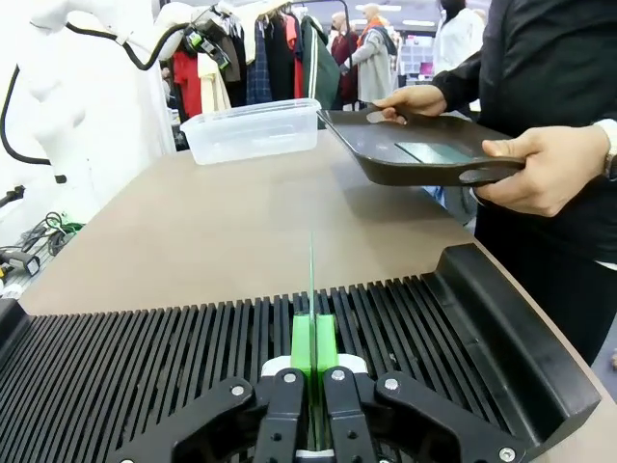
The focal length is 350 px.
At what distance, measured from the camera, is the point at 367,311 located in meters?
0.26

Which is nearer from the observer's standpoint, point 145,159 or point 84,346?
point 84,346

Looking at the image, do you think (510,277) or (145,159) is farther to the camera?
(145,159)

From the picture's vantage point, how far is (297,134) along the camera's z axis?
2.485ft

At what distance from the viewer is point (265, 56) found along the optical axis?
1694mm

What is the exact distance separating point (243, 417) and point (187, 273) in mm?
279

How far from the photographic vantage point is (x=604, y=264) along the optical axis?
0.31 metres

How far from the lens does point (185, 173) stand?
74.6cm

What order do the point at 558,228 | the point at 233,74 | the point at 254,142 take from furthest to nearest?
the point at 233,74, the point at 254,142, the point at 558,228

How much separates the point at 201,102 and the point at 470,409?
213.5cm

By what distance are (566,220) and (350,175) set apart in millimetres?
355

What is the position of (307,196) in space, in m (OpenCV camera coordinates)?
(-0.003, -0.064, 0.520)

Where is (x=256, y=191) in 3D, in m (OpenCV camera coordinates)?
(-0.085, -0.078, 0.563)

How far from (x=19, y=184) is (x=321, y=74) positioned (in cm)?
159.6

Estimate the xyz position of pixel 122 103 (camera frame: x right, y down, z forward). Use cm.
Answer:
(-104.6, -76.1, 166.1)

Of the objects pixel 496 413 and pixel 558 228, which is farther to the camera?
pixel 558 228

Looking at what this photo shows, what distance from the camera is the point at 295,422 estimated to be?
83mm

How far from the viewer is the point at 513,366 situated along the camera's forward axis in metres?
0.17

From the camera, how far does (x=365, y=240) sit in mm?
378

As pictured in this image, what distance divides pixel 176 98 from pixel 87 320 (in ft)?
6.96

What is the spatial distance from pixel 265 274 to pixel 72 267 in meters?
0.29

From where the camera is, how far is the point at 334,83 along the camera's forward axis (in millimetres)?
1773

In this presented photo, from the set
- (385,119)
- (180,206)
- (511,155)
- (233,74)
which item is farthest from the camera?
(233,74)
